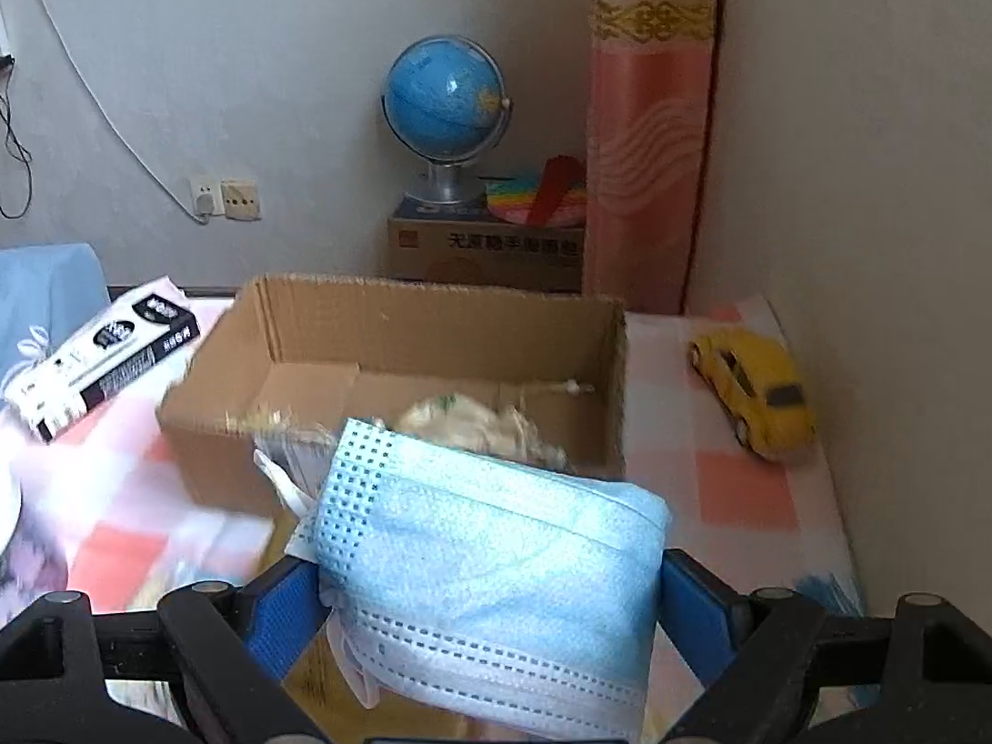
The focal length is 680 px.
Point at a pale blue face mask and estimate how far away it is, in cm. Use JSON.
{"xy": [491, 591], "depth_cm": 11.3}
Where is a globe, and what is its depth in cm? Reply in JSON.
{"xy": [445, 102], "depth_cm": 96.3}
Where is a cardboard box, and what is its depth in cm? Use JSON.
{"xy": [325, 353], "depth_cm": 42.4}
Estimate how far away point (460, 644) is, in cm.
11.1
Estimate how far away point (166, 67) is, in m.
1.138
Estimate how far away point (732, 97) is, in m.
0.654
